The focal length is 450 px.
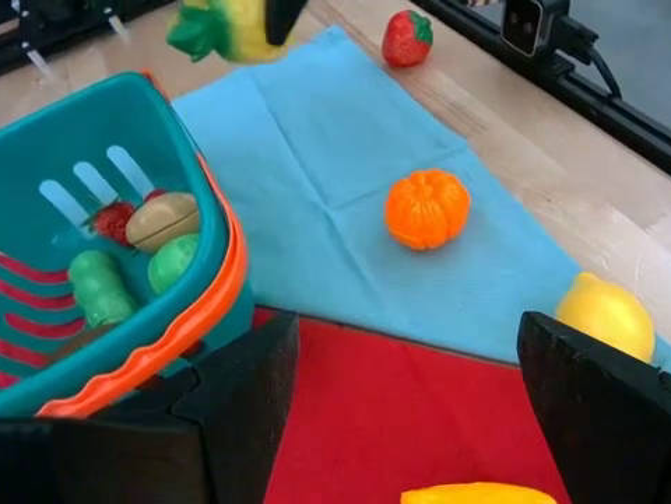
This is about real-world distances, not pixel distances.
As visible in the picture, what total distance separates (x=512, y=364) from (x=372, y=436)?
0.266ft

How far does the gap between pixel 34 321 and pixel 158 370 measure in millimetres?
162

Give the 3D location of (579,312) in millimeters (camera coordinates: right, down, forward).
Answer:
(117, 29, 208)

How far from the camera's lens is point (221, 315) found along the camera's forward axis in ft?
0.67

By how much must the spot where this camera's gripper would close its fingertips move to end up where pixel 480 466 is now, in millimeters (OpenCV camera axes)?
(49, 80, 96)

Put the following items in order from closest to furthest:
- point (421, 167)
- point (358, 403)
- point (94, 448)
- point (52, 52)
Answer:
point (94, 448) < point (358, 403) < point (421, 167) < point (52, 52)

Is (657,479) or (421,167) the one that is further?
(421,167)

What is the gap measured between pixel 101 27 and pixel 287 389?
68.4 cm

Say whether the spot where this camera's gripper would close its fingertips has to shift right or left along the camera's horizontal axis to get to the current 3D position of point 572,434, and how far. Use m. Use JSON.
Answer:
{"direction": "right", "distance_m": 0.024}

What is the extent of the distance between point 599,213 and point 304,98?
0.27 metres

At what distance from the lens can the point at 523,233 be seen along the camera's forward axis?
27.8cm

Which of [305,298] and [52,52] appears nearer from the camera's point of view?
[305,298]

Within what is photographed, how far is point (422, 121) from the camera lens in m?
0.36

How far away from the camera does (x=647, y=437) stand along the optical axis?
0.196 ft

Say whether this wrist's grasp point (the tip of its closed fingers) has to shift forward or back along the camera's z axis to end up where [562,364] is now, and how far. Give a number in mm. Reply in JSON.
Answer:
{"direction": "back", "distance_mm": 26}

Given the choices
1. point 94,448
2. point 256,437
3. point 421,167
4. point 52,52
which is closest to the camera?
point 94,448

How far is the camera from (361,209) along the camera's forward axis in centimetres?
32.2

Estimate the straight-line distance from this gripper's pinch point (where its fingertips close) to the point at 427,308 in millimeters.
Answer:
157

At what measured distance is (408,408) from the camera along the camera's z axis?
23.0cm

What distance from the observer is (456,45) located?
0.42 meters

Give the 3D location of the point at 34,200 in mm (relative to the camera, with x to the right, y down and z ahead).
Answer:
(-221, -38, 350)

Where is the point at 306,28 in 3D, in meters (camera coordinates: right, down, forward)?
(-0.031, -0.247, 0.507)

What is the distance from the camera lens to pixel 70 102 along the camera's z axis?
0.33m

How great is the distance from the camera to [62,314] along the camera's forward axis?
32.6 centimetres

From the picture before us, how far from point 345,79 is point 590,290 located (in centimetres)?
30.0

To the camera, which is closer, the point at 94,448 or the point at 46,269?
the point at 94,448

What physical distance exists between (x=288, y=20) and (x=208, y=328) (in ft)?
0.60
